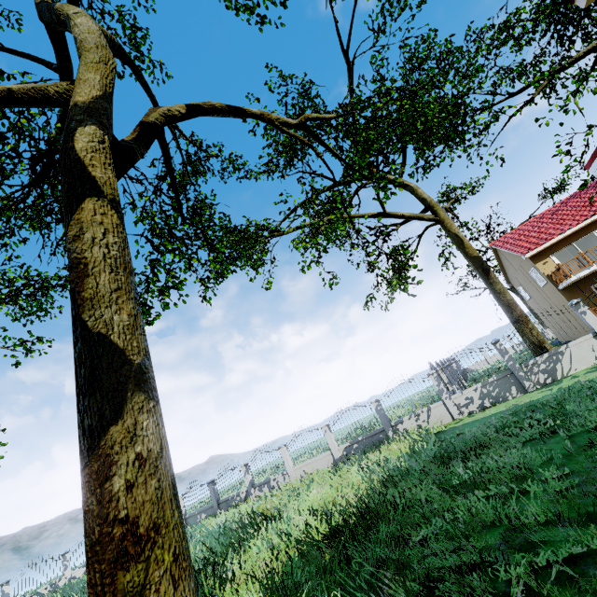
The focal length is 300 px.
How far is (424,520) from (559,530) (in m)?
2.38

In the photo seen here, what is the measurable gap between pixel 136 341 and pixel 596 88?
12.9 meters

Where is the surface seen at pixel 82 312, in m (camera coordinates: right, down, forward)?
(-2.60, 0.17, 3.60)

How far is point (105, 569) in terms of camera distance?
2.68 metres

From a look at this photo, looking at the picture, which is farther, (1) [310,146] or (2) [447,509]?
(1) [310,146]

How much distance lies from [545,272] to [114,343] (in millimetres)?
26420

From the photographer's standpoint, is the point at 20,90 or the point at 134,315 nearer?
the point at 134,315

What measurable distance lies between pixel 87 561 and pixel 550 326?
116 ft

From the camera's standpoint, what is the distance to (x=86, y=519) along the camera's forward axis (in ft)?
9.34

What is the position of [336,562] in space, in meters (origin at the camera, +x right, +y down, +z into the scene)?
(0.56, 3.90, 4.42)

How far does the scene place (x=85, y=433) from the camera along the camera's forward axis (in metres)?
3.12

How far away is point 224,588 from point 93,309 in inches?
257

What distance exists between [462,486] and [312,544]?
3.34 metres

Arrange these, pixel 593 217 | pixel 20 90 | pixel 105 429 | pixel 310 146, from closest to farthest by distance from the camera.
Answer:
1. pixel 105 429
2. pixel 20 90
3. pixel 310 146
4. pixel 593 217

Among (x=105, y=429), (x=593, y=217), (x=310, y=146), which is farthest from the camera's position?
(x=593, y=217)

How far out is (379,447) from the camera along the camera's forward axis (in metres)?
13.9

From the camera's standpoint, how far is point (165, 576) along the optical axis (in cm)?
279

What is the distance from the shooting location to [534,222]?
81.9ft

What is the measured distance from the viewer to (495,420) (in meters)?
9.92

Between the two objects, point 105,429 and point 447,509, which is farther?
point 447,509

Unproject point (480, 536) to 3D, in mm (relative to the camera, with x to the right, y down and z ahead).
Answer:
(2599, 3396, 4254)

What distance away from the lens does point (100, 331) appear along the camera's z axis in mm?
3475

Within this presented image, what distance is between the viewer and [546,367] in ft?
40.7
